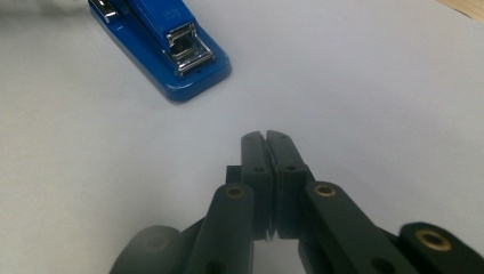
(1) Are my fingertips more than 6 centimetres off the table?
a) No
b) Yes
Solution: a) No
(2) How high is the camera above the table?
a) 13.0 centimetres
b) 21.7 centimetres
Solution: a) 13.0 centimetres
